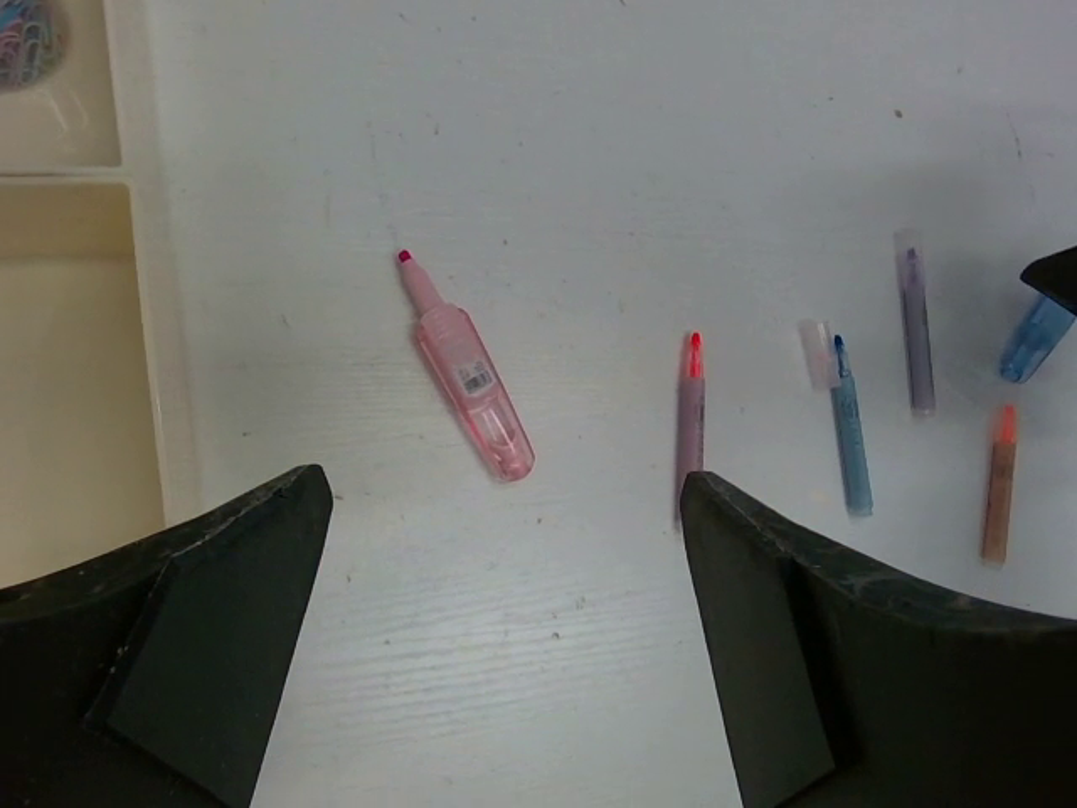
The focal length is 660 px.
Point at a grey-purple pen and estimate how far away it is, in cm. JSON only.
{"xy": [906, 239], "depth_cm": 41.8}
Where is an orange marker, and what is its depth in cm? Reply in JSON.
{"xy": [1003, 453], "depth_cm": 42.1}
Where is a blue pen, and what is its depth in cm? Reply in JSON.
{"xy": [847, 411], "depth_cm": 38.0}
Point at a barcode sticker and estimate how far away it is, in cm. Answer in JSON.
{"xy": [477, 377], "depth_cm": 30.5}
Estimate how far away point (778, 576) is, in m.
0.093
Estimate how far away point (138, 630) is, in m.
0.080
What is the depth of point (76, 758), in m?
0.071
